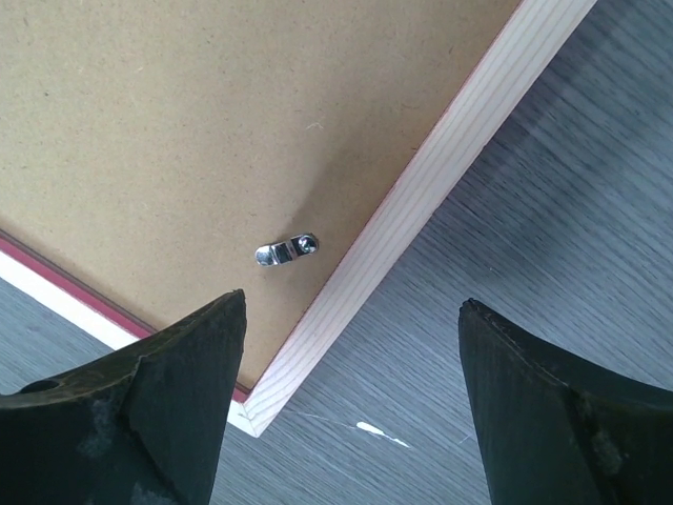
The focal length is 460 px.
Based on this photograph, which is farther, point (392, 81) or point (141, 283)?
point (141, 283)

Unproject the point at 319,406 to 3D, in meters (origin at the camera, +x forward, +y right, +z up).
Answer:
(0.207, -0.008, -0.070)

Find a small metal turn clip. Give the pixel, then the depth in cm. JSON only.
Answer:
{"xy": [287, 250], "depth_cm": 16.1}

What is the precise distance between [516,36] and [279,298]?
0.378 ft

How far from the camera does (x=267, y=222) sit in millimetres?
160

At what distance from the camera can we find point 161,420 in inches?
3.54

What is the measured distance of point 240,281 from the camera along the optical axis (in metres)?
0.174

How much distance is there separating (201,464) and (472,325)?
0.080 m

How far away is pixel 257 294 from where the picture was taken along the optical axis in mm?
174

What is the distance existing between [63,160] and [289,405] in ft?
0.449

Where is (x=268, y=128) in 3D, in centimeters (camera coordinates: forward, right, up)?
(14.6, -2.1, 3.9)

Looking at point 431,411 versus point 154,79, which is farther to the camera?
point 431,411

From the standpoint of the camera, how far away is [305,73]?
0.136 metres

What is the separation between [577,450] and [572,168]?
9.7 centimetres

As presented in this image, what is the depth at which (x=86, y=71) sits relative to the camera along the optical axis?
15.3 centimetres

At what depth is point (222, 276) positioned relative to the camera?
175 millimetres

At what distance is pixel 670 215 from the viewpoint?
135 mm

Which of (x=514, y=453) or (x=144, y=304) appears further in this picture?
(x=144, y=304)
